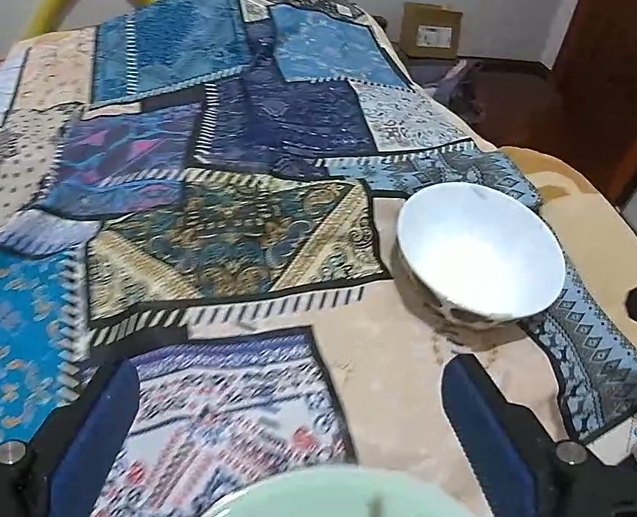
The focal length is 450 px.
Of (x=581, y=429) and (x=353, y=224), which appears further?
(x=353, y=224)

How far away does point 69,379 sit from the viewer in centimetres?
27.1

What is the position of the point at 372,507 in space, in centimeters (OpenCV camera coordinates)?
(3.1, 13.7, 21.8)

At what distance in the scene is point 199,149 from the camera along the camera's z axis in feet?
1.42

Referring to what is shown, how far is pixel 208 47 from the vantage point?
0.62 metres

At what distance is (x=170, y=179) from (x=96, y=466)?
0.36 metres

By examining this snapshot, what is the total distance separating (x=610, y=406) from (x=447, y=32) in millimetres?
1433

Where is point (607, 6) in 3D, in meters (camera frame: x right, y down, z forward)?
(1.374, -1.150, 1.531)

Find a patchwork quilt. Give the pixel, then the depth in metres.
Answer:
(219, 221), 0.349 metres

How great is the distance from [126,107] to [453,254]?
487mm

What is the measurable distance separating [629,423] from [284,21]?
68.6 centimetres

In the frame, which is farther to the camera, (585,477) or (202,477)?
(202,477)

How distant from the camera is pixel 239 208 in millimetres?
362

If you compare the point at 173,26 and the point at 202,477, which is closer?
the point at 202,477

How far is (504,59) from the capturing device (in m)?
2.00

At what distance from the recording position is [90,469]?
0.257ft

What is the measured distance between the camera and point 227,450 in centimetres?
24.2

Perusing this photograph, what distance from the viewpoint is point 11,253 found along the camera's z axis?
0.32 meters
